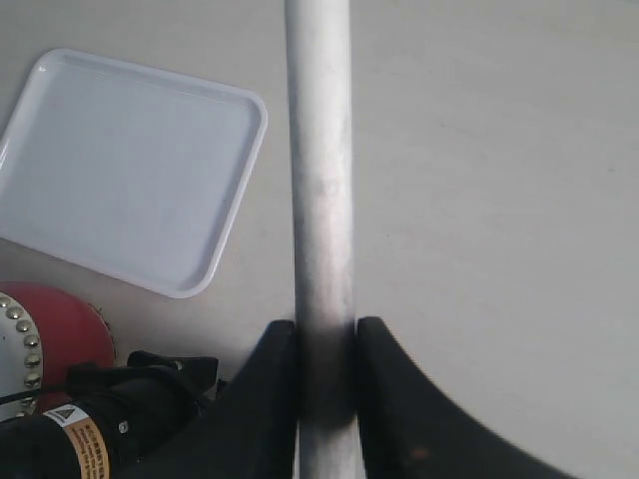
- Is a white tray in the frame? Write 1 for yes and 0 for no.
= 1
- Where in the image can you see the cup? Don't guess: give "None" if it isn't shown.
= None
